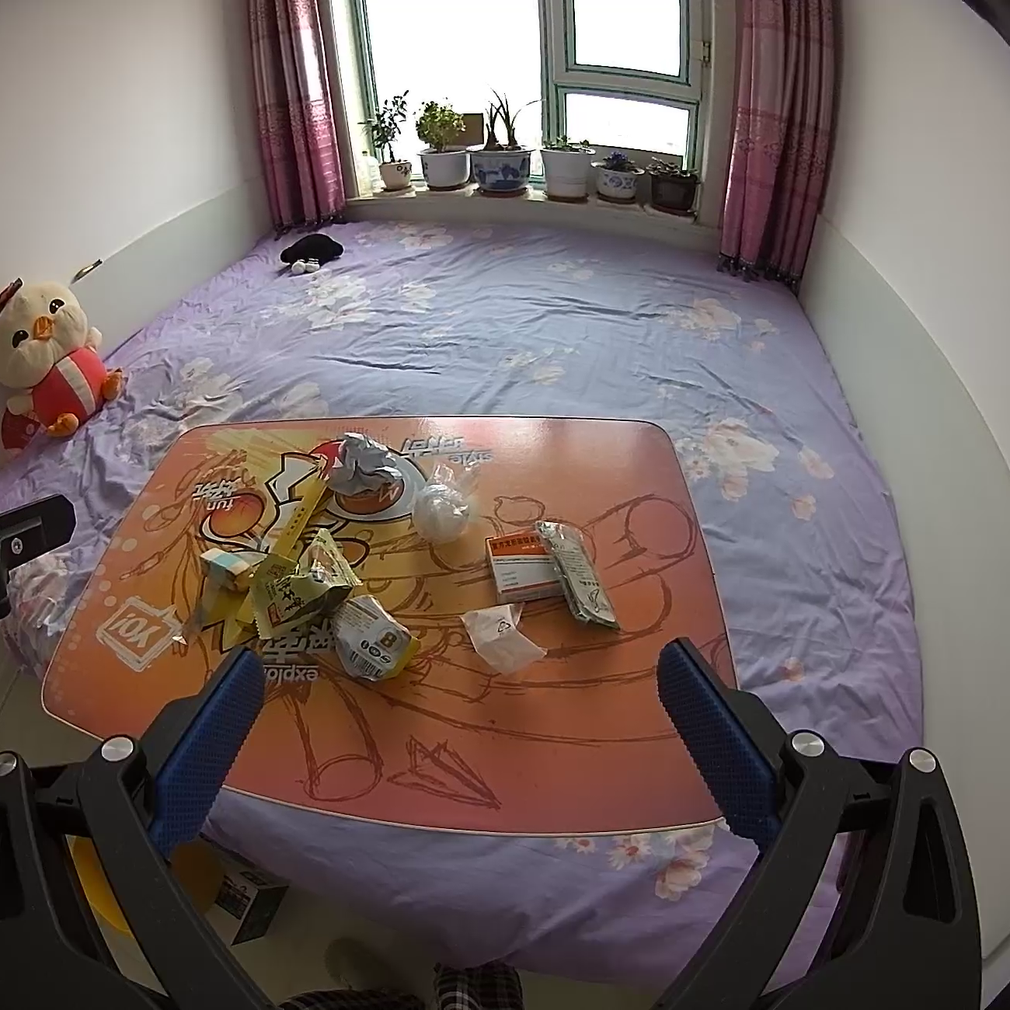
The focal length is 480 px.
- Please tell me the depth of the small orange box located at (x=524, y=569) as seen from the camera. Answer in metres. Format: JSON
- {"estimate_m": 0.338}
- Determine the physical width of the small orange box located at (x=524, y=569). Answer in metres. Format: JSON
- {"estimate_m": 0.044}
